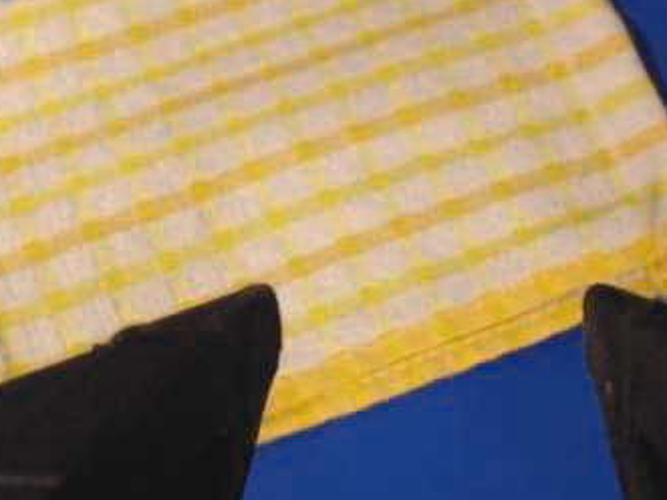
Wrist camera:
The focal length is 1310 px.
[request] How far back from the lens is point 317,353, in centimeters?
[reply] 30.2
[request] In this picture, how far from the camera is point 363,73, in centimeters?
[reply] 33.2
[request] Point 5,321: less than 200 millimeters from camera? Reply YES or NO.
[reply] NO.
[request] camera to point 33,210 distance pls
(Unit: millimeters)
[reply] 322
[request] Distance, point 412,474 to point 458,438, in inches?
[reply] 0.5
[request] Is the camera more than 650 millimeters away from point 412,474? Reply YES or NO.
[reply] NO.
